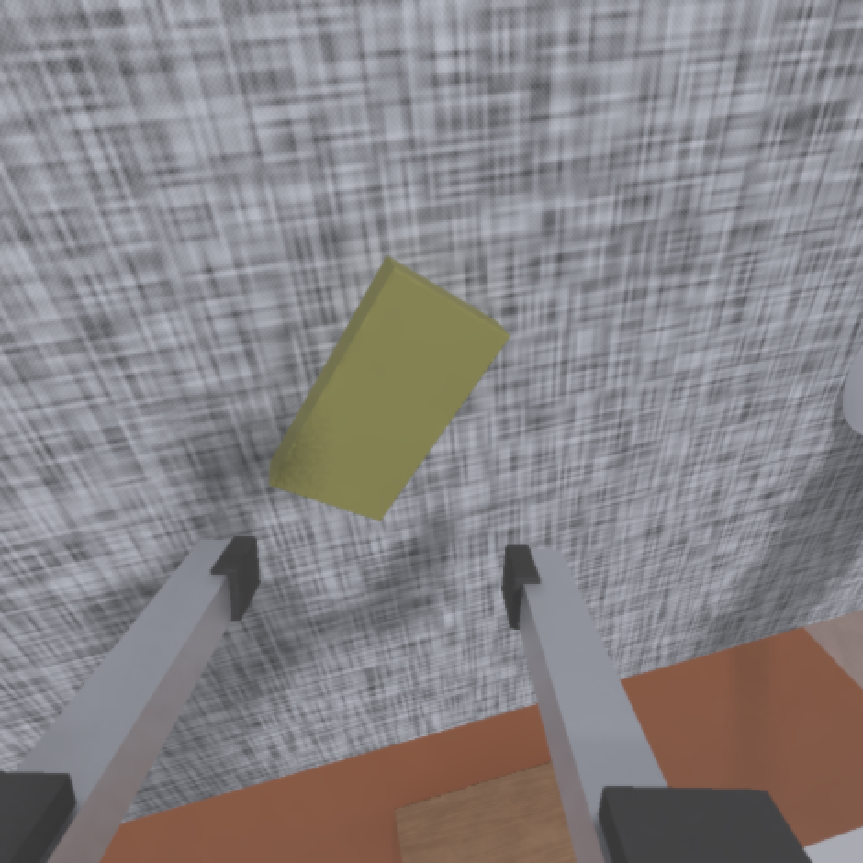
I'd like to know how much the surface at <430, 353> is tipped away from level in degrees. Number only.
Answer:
0
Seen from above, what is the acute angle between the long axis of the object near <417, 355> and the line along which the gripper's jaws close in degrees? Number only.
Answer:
59
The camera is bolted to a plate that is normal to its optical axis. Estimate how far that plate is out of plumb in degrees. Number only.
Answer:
55
